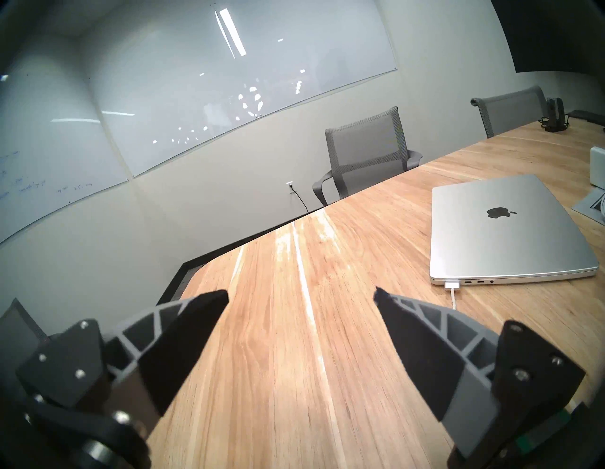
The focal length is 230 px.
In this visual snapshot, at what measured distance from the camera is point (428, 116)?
2288 mm

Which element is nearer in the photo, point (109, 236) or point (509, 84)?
point (109, 236)

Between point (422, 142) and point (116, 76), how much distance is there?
3.308 m

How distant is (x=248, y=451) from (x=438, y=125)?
2994 millimetres

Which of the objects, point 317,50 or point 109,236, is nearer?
point 109,236

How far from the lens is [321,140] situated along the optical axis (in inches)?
92.16

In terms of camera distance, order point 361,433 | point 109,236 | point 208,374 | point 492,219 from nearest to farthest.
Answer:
point 361,433 < point 208,374 < point 492,219 < point 109,236

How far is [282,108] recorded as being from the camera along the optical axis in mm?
2195

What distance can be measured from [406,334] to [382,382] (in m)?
0.173

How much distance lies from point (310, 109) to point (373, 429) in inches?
97.60

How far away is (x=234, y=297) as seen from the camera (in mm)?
448

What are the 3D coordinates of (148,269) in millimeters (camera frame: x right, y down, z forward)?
(-1515, 363, 2146)

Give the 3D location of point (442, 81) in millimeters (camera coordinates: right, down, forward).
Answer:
(1503, -1601, 2133)

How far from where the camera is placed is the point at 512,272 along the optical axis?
23.2 cm

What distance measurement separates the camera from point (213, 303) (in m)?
0.093

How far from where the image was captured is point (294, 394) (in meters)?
0.232

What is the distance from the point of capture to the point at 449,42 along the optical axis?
195.9 cm

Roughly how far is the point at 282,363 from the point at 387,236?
0.965 feet

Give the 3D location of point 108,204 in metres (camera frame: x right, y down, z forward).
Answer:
(-1.756, -0.260, 1.865)

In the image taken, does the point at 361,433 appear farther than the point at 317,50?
No

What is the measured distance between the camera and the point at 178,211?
2.451 m

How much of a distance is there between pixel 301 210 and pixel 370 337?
236.6 cm

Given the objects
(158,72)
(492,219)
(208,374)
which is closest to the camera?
(208,374)
